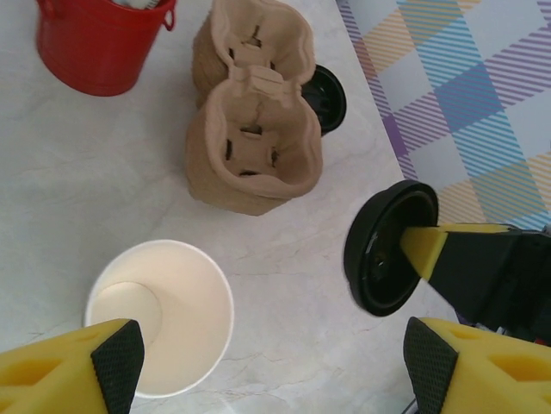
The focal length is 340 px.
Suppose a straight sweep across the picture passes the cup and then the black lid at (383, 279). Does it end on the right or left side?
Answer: right
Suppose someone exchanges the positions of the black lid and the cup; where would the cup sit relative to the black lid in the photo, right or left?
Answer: right
